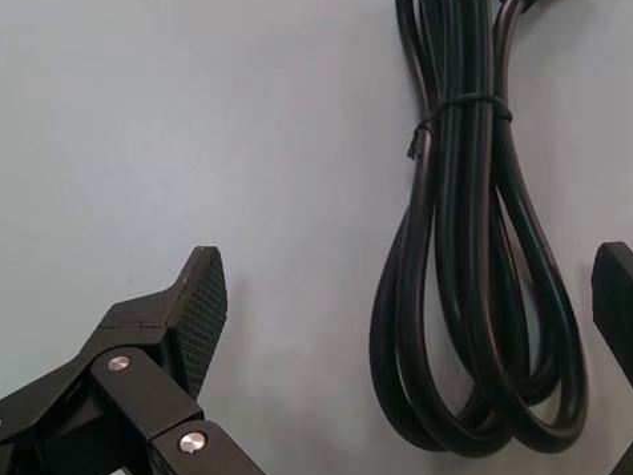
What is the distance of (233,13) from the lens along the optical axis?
0.231 meters

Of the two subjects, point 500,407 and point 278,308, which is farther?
point 278,308

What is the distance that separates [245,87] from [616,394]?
0.158 meters

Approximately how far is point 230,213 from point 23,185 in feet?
0.274

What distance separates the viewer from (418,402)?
0.126 meters

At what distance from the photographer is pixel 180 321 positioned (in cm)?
12.7

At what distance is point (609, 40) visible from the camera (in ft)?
0.625

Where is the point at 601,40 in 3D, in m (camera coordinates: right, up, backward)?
(0.099, 0.069, -0.191)

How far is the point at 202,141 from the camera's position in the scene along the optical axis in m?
0.209

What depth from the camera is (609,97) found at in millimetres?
181

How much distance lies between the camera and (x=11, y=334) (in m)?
0.195

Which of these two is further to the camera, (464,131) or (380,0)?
(380,0)

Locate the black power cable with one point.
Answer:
(458,173)

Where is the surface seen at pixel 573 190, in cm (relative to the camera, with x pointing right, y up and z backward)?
(7.9, 1.4, -17.0)

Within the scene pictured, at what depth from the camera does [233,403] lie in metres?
0.168

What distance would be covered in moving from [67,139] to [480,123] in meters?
0.159

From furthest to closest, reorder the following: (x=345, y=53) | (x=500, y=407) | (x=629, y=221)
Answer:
(x=345, y=53)
(x=629, y=221)
(x=500, y=407)

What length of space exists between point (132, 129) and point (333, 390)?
0.406ft
